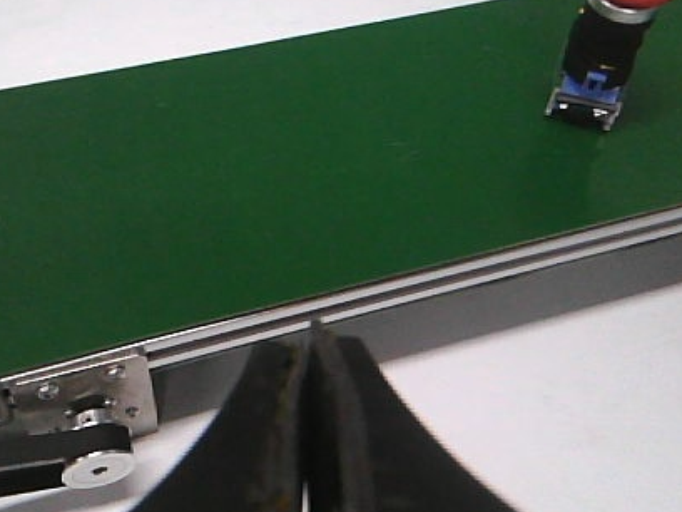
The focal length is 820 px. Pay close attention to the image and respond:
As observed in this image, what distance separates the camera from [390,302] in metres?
0.34

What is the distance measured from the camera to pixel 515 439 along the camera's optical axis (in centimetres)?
36.6

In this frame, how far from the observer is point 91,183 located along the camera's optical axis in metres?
0.34

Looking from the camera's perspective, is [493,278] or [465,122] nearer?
[493,278]

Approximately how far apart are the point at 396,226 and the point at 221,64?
0.409ft

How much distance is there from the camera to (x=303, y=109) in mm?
377

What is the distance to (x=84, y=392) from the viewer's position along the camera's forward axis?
31.0 centimetres

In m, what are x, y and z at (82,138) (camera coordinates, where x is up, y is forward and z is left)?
(0.052, 0.359, 0.115)

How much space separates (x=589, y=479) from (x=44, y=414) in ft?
0.73

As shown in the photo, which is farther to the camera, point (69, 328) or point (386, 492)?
point (69, 328)

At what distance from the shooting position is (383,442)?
3.53 inches

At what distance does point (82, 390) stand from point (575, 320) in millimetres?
230

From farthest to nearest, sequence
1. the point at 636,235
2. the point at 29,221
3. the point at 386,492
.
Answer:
the point at 636,235 > the point at 29,221 > the point at 386,492

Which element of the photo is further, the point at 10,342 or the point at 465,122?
the point at 465,122

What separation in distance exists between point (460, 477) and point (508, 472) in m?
0.29

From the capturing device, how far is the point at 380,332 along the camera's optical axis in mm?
369

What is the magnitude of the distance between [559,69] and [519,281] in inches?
3.77

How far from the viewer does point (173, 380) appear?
0.34m

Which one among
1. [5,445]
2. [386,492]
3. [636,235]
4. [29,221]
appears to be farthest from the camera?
[636,235]

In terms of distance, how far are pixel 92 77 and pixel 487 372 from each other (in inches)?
9.04

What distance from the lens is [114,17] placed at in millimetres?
507

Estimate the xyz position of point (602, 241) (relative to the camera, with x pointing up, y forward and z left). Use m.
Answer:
(0.006, 0.355, -0.111)

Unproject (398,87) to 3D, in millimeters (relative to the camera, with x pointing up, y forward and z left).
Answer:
(80, 389, -28)
